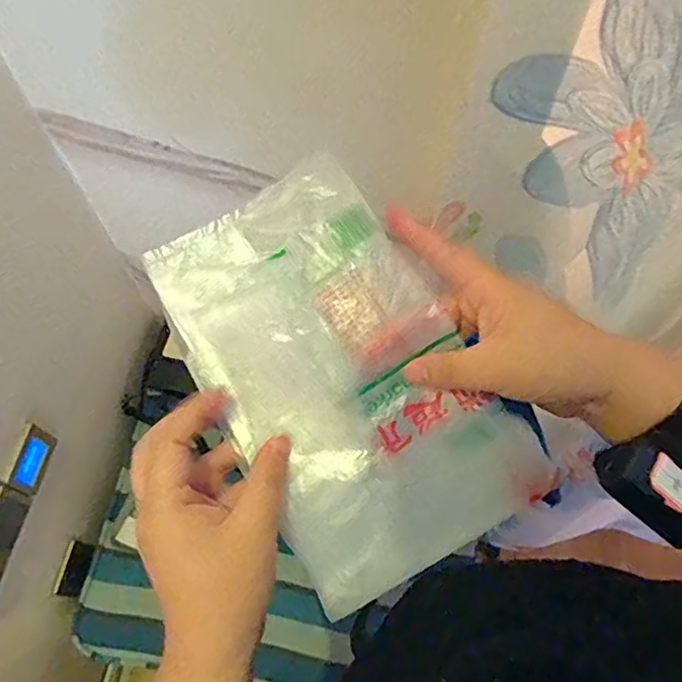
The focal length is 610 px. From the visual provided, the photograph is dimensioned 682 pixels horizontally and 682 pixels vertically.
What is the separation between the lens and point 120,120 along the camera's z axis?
74.8 cm

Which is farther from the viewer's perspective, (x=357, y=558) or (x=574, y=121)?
(x=574, y=121)

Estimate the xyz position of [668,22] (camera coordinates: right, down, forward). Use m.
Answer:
(0.253, -0.246, 0.472)

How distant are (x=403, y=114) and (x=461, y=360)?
403 mm

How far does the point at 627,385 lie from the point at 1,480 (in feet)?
2.562

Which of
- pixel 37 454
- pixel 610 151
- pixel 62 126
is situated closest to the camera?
pixel 610 151

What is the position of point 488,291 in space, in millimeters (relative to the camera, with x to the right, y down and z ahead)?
(86, -29, 356)

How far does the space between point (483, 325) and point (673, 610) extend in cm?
25.0

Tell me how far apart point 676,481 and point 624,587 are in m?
0.145

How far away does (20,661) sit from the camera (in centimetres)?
89.9

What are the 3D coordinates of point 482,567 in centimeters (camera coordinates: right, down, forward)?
(10.4, 16.7, 45.1)

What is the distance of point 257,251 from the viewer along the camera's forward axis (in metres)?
0.381

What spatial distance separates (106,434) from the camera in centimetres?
111.7

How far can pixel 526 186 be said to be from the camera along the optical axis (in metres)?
0.699

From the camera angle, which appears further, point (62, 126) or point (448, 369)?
point (62, 126)

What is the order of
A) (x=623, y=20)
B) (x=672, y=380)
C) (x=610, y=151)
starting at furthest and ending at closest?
(x=610, y=151) → (x=623, y=20) → (x=672, y=380)

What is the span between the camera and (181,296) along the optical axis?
37.2 centimetres

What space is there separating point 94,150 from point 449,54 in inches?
19.21

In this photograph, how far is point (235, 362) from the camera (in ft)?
1.166

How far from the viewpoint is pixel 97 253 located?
3.622 feet

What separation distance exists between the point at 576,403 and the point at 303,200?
20.5 centimetres

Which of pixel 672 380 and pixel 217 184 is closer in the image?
pixel 672 380

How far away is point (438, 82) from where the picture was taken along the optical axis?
0.601 m
